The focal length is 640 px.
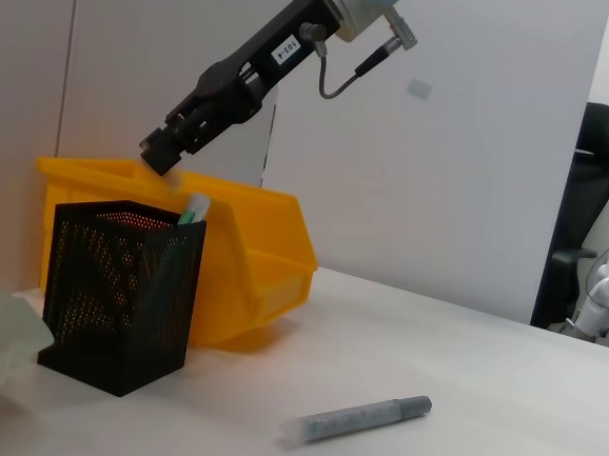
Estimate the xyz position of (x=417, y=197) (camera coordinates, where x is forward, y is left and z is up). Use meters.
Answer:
(0.886, -0.155, 0.042)

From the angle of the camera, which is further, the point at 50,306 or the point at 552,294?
the point at 552,294

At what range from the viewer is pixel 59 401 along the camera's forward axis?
0.384 meters

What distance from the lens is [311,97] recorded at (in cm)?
90.8

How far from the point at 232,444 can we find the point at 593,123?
2.329 meters

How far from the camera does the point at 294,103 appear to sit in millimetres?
915

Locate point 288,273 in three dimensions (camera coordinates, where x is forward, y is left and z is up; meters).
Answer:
(0.597, 0.015, -0.042)

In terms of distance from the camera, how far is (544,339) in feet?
2.465

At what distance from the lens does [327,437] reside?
40.4cm

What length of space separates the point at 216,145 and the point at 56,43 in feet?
0.951

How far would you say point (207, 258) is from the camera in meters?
0.492

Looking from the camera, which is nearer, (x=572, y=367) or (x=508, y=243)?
(x=572, y=367)

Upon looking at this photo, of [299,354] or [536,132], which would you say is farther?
[536,132]

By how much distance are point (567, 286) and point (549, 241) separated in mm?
1675

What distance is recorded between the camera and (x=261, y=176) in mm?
940

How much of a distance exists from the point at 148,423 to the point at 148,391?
0.045 meters

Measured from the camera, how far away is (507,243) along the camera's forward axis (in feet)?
2.816

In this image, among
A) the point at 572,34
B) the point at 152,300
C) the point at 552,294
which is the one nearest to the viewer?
the point at 152,300

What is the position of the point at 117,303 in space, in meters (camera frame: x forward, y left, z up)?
(0.399, 0.117, -0.047)

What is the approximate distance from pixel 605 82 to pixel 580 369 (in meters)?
2.080

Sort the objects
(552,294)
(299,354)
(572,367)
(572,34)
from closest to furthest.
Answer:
(299,354)
(572,367)
(572,34)
(552,294)

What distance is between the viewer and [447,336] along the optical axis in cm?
68.6
